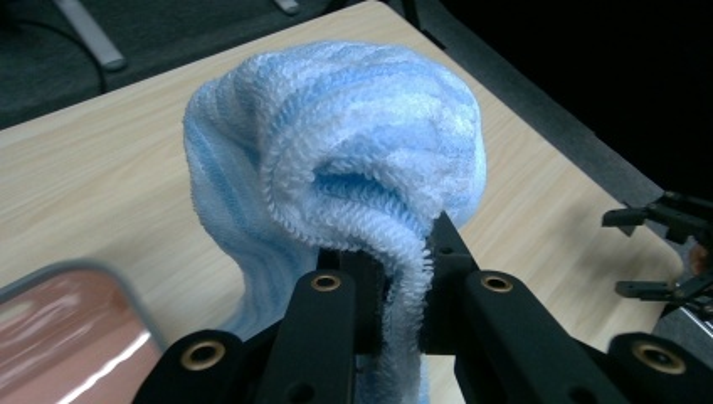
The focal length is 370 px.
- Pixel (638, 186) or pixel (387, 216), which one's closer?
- Pixel (387, 216), I think.
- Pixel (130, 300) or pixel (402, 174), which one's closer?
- Pixel (402, 174), I think.
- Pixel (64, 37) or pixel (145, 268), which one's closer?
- Pixel (145, 268), I think.
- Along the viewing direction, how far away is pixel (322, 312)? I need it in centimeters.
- Estimated at 6.4 centimeters.
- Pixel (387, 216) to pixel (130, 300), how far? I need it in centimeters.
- About 30.8 centimeters.
